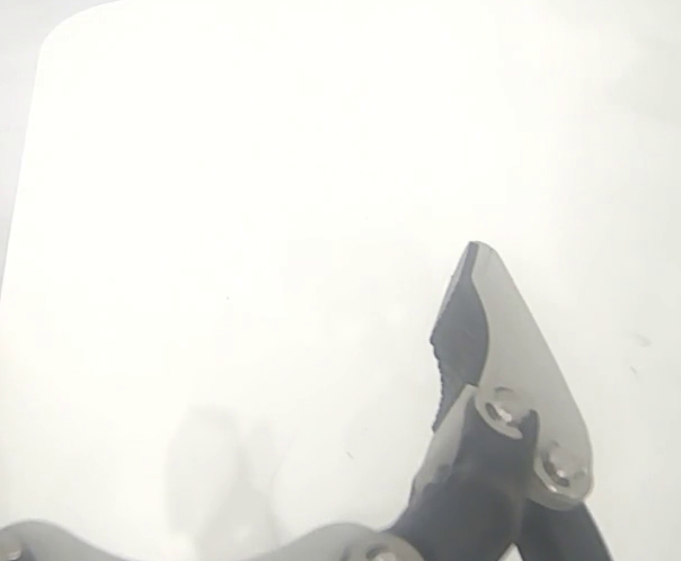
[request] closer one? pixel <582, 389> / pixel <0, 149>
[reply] Pixel <582, 389>
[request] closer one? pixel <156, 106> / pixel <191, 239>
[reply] Pixel <191, 239>
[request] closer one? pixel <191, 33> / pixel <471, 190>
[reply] Pixel <471, 190>
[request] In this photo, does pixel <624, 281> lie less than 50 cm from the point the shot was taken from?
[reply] Yes
